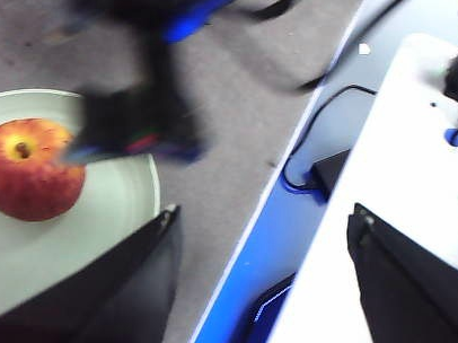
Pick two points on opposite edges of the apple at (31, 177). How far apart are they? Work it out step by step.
True size ~ 7.5 cm
Opposite edges: (9, 122), (48, 218)
Size in the image = sqrt((48 - 9)**2 + (218 - 122)**2) = 104 px
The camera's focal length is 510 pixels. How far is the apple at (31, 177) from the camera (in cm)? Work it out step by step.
Distance = focal length * true size / size in the image = 510 * 7.5 / 104 = 36.8 cm
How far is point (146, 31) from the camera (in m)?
0.23
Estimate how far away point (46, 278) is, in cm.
38.3
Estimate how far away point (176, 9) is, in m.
0.22
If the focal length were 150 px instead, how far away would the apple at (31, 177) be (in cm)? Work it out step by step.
Distance = focal length * true size / size in the image = 150 * 7.5 / 104 = 10.8 cm
